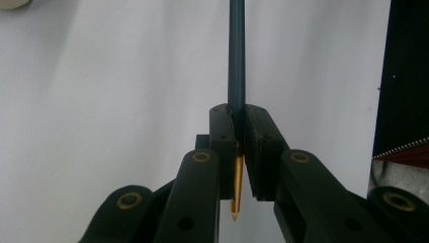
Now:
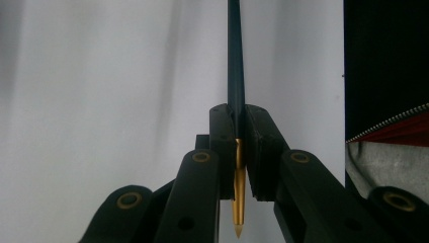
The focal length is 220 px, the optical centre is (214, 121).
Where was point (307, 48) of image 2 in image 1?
[346, 55]
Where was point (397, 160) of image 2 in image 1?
[423, 187]
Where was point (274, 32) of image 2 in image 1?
[316, 35]
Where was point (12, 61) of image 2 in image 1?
[67, 19]
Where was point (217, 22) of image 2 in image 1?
[262, 16]
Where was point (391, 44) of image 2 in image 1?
out of view
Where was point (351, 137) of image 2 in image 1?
[379, 153]
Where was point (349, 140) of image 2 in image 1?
[376, 156]
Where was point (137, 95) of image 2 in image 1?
[174, 71]
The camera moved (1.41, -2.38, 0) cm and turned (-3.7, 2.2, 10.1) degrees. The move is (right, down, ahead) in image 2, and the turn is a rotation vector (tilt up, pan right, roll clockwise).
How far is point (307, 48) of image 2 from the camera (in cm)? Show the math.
Same point in image 1: (346, 55)
Lens distortion: small
With the camera's turn undone = (346, 55) rotated by (3.7, -2.2, -10.1) degrees = (323, 19)
Disparity in y = 19 − 48 = -29 px
Pixels from centre = 19 − 121 = -102 px
Depth = (focal length × move down − pixels from centre × move ahead) ÷ disparity = (220 × (-2.38) − (-102) × 0) ÷ (-29) = (-523.6 − 0) ÷ (-29) = -523.6 ÷ (-29) = 18.1 cm
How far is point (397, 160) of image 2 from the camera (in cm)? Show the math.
Same point in image 1: (423, 187)
Lens distortion: small
With the camera's turn undone = (423, 187) rotated by (3.7, -2.2, -10.1) degrees = (412, 135)
Disparity in y = 135 − 160 = -25 px
Pixels from centre = 135 − 121 = 14 px
Depth = (focal length × move down − pixels from centre × move ahead) ÷ disparity = (220 × (-2.38) − 14 × 0) ÷ (-25) = (-523.6 − 0) ÷ (-25) = -523.6 ÷ (-25) = 20.9 cm
